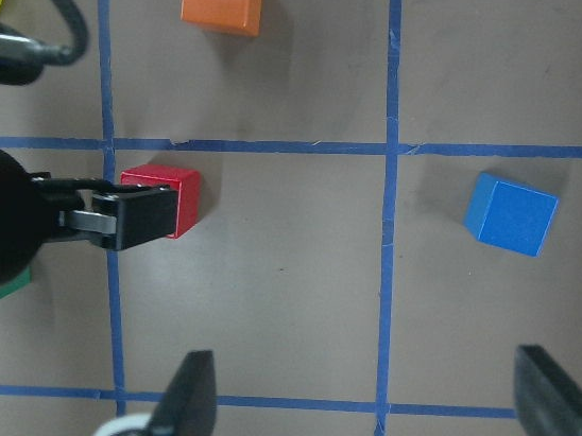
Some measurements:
Prompt: displacement to the red block at [185, 180], fingertip origin, gripper axes
(A) 126 millimeters right; 37 millimeters down; 241 millimeters forward
(B) 126 millimeters right; 37 millimeters up; 241 millimeters forward
(C) 126 millimeters left; 37 millimeters down; 241 millimeters forward
(D) 126 millimeters left; 37 millimeters up; 241 millimeters forward
Response: (D) 126 millimeters left; 37 millimeters up; 241 millimeters forward

